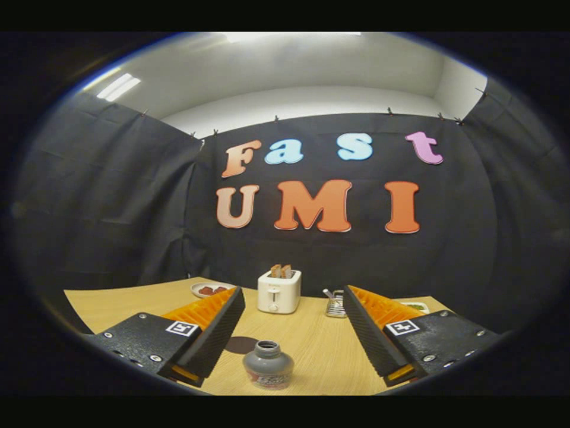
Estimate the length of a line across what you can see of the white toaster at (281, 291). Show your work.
True size ≈ 13.4 cm
Opposite edges: (258, 291), (300, 291)
Size in pixels = 300 − 258 = 42 px
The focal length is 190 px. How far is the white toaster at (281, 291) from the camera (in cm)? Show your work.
Distance = focal length × true size / size in pixels = 190 × 13.4 / 42 = 60.6 cm
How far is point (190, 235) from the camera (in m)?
1.02
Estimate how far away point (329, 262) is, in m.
0.82
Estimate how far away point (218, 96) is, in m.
1.50
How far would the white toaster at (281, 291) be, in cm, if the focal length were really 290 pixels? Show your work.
Distance = focal length × true size / size in pixels = 290 × 13.4 / 42 = 92.5 cm
